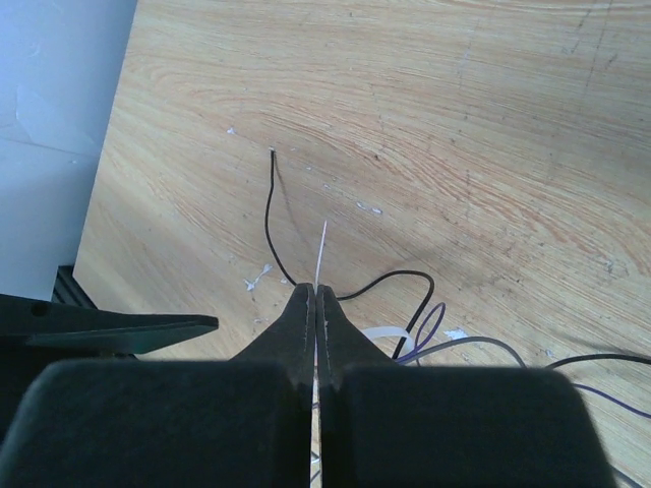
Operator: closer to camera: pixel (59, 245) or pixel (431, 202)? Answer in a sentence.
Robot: Of the two, pixel (59, 245) and pixel (431, 202), the one nearest the camera is pixel (431, 202).
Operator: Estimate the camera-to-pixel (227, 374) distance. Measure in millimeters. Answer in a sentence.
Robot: From the lens, pixel (227, 374) is about 33 millimeters away.
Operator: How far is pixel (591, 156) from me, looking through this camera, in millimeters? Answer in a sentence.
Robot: Pixel (591, 156) appears at a camera distance of 221 millimeters.
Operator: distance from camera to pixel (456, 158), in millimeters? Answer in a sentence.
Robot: The camera sees pixel (456, 158) at a depth of 268 millimeters.
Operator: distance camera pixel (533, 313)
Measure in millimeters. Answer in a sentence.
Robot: The camera sees pixel (533, 313) at a depth of 236 millimeters.
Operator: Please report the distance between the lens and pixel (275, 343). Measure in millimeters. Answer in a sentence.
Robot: The distance between the lens and pixel (275, 343) is 89 millimeters.
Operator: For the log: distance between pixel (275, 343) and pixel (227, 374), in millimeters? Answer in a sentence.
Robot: The actual distance between pixel (275, 343) and pixel (227, 374) is close to 57 millimeters.
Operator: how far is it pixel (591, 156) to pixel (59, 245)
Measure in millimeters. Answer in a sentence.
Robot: Measured in 3D, the distance from pixel (591, 156) to pixel (59, 245) is 759 millimeters.
